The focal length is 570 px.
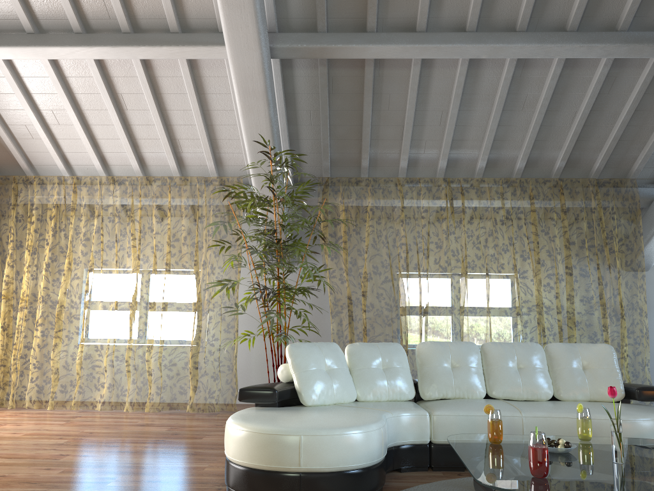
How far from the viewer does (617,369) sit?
4033mm

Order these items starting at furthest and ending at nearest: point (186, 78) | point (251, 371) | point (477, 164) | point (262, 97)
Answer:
point (251, 371)
point (477, 164)
point (186, 78)
point (262, 97)

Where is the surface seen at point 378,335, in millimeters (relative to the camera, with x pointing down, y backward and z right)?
(1871, -11726, 1064)

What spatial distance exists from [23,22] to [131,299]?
53.1ft

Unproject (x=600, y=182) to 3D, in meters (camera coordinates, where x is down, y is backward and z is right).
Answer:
(-1.27, -11.47, 5.54)

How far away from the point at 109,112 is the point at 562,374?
4.80 metres

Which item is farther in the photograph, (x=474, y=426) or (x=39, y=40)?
(x=39, y=40)

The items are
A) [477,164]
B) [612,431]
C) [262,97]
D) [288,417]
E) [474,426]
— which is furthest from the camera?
[477,164]

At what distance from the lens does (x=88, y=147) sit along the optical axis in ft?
20.1

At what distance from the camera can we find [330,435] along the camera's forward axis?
9.28 feet

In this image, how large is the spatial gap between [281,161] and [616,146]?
3588 mm

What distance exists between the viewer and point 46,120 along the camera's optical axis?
5.91m

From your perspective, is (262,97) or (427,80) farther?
(427,80)

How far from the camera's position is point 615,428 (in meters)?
2.46

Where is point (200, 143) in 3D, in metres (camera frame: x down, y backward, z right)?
(-1.10, -6.13, -1.37)

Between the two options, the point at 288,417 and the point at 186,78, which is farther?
the point at 186,78

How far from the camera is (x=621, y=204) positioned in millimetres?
11072

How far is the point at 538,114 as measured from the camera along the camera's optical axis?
5.59 meters

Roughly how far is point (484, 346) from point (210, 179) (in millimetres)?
10654

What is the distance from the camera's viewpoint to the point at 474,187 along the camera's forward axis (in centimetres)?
1185

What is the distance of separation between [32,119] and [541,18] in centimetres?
500

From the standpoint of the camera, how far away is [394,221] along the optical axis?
12424 mm

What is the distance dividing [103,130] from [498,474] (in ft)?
17.4
